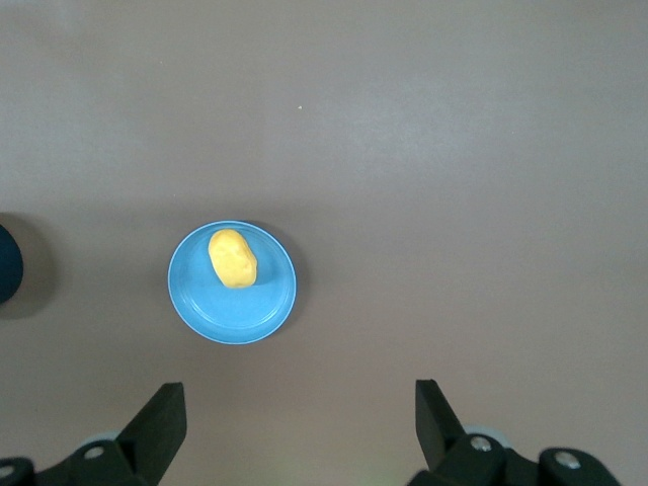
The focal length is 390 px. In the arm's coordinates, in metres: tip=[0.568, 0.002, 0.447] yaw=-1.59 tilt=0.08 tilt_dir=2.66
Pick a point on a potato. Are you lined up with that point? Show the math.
Potato: at (233, 257)
Where the gripper would land: (327, 228)
Offset right in the image ≈ -0.132 m
Offset up in the image ≈ -0.033 m
Image right, in the arm's axes = (cos(yaw), sin(yaw)) = (cos(-1.59), sin(-1.59)) = (-0.019, -1.000)
Image up, in the arm's axes = (-sin(yaw), cos(yaw)) = (1.000, -0.019)
Move = offset right × image right + offset up × image up = -0.132 × (-0.019, -1.000) + (-0.033) × (1.000, -0.019) = (-0.030, 0.133) m
Target = tip + move = (0.568, 0.002) + (-0.030, 0.133) = (0.538, 0.135) m
Distance to move = √((-0.030)² + 0.133²) = 0.136 m
Lined up (within 0.02 m)? 0.136 ≥ 0.02, so no
